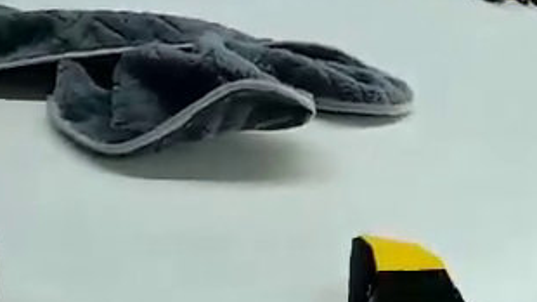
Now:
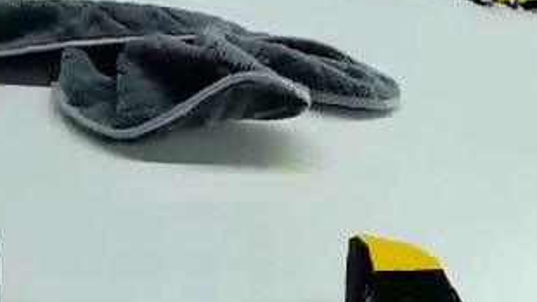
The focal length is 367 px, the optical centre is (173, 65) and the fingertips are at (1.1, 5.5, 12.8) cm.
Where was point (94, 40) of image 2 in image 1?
[89, 51]
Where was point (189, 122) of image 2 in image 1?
[186, 134]
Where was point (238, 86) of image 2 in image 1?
[236, 94]
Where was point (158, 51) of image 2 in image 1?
[153, 60]
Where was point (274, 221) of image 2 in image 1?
[277, 236]
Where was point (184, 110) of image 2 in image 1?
[179, 122]
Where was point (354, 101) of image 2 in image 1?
[362, 107]
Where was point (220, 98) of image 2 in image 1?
[217, 108]
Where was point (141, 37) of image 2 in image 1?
[137, 46]
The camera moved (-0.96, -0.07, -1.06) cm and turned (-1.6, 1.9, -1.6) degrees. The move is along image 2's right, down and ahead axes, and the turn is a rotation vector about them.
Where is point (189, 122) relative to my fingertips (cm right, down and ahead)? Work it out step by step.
Match in image 1: (186, 134)
Lens distortion: small
With the camera's turn undone = (186, 134) rotated by (1.6, -1.9, 1.6) degrees = (172, 124)
Parallax in x = 172 - 189 = -17 px
Pixels from centre = 172 - 173 = -1 px
Depth = (focal length · move right - pixels from centre · move ahead) / parallax = (367 · (-0.96) - (-1) · (-1.06)) / (-17) = (-352.32 - 1.06) / (-17) = -353.38 / (-17) = 20.8 cm
Right of the camera = (x - centre x) · depth / focal length = (189 - 173) · 20.8 / 367 = 0.9 cm
Down from the camera = (y - centre y) · depth / focal length = (122 - 65) · 20.8 / 367 = 3.2 cm
From the fingertips = (right, down, depth) - fingertips = (0.9, 3.2, 20.8) - (1.1, 5.5, 12.8) = (-0.2, -2.3, 8.0) cm
Between the fingers? no
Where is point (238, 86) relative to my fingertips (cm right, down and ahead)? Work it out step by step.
Match in image 1: (236, 94)
Lens distortion: small
With the camera's turn undone = (236, 94) rotated by (1.6, -1.9, 1.6) degrees = (223, 85)
Parallax in x = 223 - 238 = -15 px
Pixels from centre = 223 - 173 = 50 px
Depth = (focal length · move right - pixels from centre · move ahead) / parallax = (367 · (-0.96) - 50 · (-1.06)) / (-15) = (-352.32 - (-53)) / (-15) = -299.32 / (-15) = 20.0 cm
Right of the camera = (x - centre x) · depth / focal length = (238 - 173) · 20.0 / 367 = 3.5 cm
Down from the camera = (y - centre y) · depth / focal length = (86 - 65) · 20.0 / 367 = 1.1 cm
From the fingertips = (right, down, depth) - fingertips = (3.5, 1.1, 20.0) - (1.1, 5.5, 12.8) = (2.4, -4.4, 7.2) cm
Between the fingers? no
